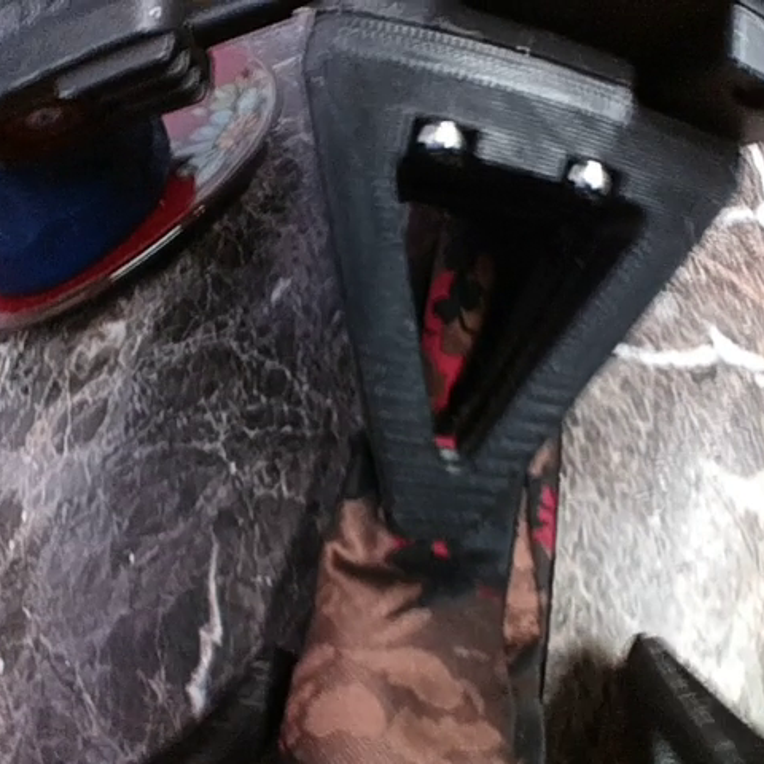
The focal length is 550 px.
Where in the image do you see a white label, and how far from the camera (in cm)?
no white label in view
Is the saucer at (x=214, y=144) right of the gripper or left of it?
left
